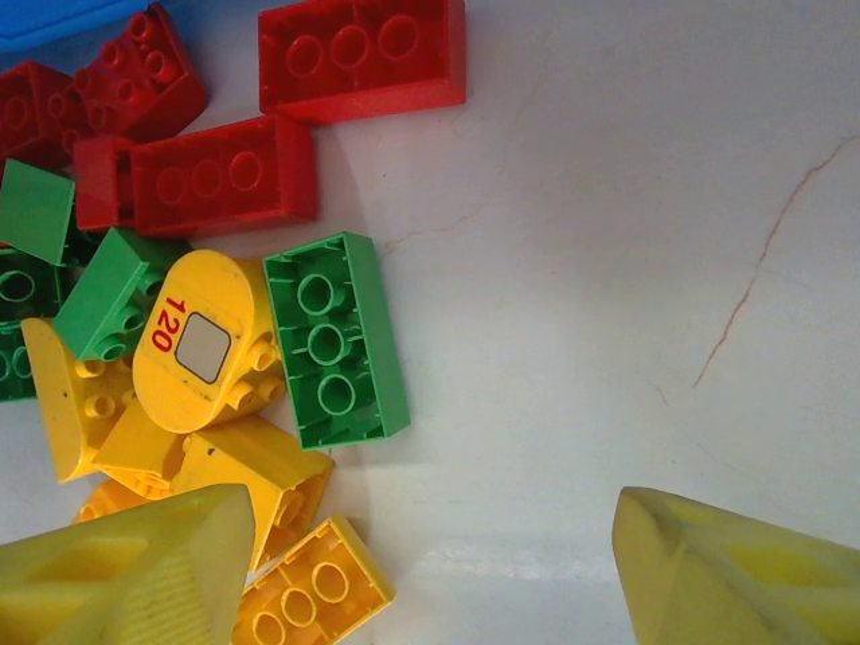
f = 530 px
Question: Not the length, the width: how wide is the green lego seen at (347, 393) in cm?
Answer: approximately 3.6 cm

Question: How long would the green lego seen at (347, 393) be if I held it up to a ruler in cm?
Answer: approximately 6.3 cm

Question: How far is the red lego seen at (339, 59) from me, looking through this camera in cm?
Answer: approximately 16.0 cm

